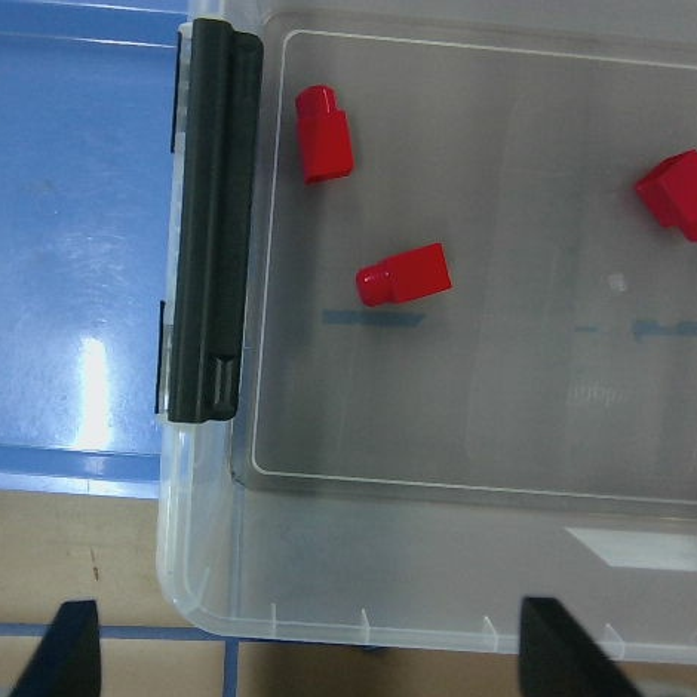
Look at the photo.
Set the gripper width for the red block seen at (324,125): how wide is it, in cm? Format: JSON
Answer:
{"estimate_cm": 3.2}
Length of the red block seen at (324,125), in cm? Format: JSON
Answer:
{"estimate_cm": 6.0}
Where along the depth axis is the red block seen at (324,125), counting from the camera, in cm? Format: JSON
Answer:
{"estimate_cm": 44.0}
